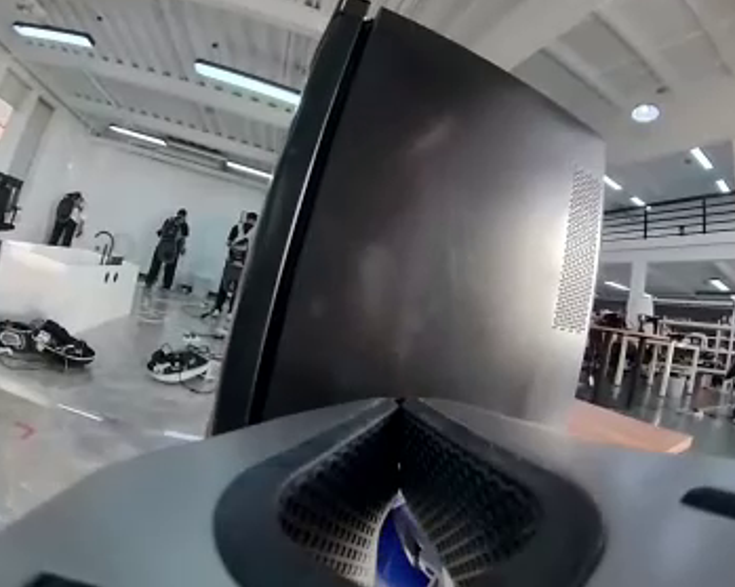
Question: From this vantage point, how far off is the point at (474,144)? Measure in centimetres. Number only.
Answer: 28.5

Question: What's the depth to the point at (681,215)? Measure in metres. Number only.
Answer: 3.778

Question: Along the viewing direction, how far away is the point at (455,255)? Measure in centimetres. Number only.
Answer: 28.8

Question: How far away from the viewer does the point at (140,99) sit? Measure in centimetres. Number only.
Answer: 370.3

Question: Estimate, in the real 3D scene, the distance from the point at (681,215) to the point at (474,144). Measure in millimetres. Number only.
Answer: 6267

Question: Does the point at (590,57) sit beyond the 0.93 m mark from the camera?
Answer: yes

